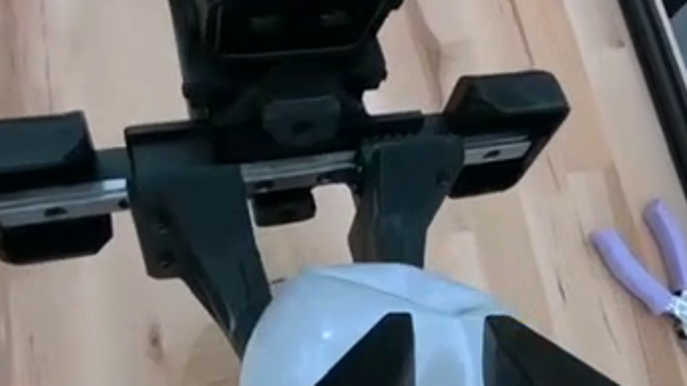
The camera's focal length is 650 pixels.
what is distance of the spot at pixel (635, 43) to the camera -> Around 53.2 centimetres
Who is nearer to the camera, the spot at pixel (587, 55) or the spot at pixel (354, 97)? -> The spot at pixel (354, 97)
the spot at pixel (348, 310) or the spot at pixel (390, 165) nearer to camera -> The spot at pixel (348, 310)
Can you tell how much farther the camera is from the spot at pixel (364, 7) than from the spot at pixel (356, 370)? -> Around 11.8 centimetres
